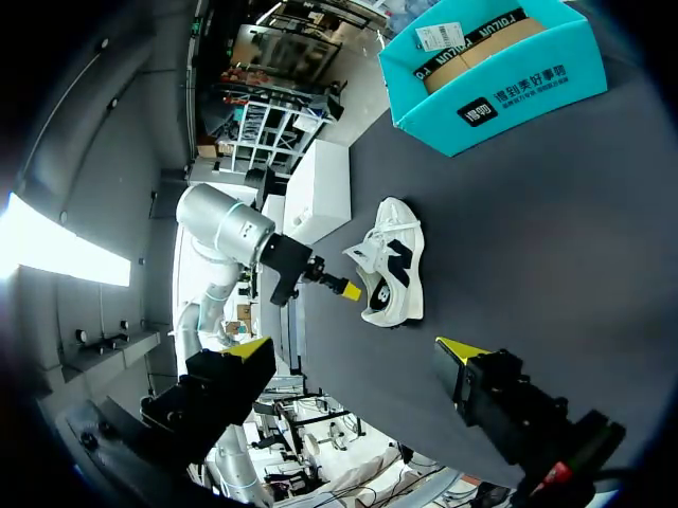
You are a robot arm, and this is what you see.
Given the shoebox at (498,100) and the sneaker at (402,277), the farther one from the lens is the sneaker.
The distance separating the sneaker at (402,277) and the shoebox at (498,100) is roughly 14.8 inches.
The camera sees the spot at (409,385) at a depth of 17.8 inches.
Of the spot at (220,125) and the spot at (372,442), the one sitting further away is the spot at (220,125).
